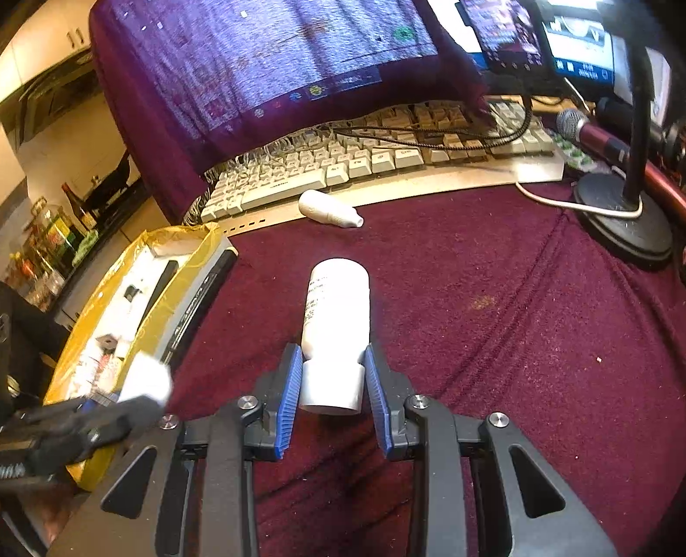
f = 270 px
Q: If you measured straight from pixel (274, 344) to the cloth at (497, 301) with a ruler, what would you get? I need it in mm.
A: Roughly 138 mm
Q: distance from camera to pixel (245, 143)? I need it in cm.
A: Roughly 32 cm
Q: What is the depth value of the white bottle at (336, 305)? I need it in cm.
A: Roughly 13 cm
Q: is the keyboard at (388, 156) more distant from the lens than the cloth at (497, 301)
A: Yes
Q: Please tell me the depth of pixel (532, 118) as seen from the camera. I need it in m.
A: Roughly 0.20 m
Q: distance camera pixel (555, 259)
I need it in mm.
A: Roughly 131 mm
